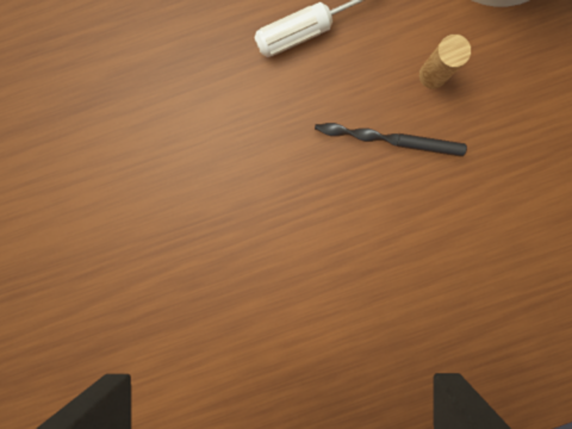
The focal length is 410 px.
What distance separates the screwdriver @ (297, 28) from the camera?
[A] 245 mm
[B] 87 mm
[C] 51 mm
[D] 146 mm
A

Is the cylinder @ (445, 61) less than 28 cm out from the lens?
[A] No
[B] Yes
B

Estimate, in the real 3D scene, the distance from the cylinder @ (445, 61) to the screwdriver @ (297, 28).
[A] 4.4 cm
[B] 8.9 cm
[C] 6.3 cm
B

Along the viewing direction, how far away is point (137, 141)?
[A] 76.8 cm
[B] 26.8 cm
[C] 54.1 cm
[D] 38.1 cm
B

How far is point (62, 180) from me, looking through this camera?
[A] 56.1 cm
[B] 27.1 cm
B

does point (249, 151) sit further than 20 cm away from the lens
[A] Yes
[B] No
A

